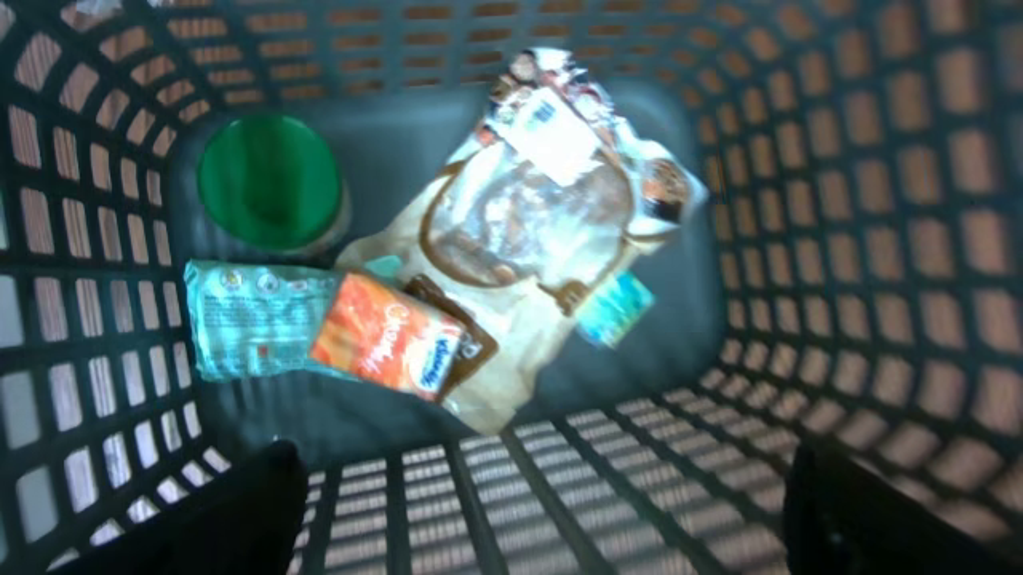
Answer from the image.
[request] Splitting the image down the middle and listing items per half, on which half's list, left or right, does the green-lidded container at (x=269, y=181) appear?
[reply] left
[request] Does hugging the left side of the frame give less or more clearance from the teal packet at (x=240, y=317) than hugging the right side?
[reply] less
